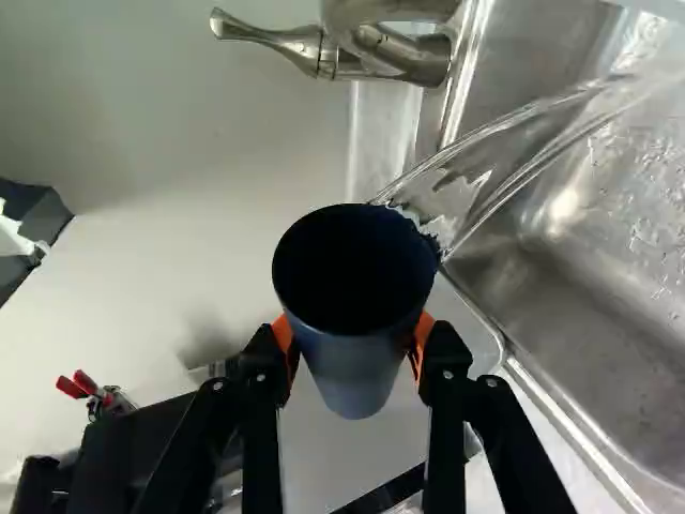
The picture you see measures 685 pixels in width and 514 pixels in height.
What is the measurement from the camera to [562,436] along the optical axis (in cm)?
28.7

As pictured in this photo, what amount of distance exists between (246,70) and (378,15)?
28.7 centimetres

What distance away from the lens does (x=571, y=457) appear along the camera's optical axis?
281 mm

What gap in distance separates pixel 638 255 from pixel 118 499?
2.724 ft

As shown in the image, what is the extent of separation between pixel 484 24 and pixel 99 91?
46.0 centimetres

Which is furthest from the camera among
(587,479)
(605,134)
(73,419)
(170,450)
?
(73,419)

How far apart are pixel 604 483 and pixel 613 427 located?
0.061 meters

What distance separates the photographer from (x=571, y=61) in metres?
0.319

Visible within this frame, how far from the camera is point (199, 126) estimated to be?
0.363 meters

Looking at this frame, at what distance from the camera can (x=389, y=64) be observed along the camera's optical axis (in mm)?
276

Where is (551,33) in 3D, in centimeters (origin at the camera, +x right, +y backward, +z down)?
(23.9, -29.4, -28.1)

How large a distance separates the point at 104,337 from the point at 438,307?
66.5 cm

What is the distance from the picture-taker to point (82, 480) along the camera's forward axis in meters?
0.373

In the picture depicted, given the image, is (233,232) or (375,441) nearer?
(375,441)

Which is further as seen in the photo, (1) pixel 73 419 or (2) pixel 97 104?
(1) pixel 73 419

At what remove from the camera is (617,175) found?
0.349 m

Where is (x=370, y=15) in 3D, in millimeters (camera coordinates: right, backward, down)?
(11, -142, -143)

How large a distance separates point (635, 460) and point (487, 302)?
0.204 m

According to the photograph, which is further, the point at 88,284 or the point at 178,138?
the point at 88,284

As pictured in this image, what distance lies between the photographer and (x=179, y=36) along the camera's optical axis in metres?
0.299

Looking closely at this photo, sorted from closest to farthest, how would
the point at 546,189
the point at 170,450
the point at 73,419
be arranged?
the point at 170,450 → the point at 546,189 → the point at 73,419

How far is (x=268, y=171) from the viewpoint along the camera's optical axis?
0.436 metres

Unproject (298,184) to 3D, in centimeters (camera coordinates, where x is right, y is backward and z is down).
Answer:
(-10.0, -47.1, -15.3)
